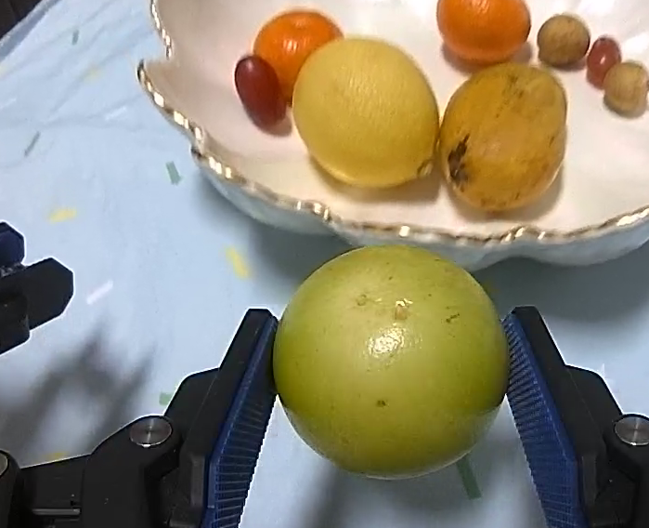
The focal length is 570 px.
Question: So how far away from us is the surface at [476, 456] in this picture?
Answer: 0.171 m

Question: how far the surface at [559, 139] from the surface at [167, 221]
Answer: 0.168 m

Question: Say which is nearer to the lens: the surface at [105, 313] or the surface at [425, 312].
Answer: The surface at [425, 312]

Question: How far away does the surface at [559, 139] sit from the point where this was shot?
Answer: 0.193 m

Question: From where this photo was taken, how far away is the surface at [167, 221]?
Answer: 0.251 m

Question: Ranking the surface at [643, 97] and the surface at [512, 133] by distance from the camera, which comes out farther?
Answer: The surface at [643, 97]

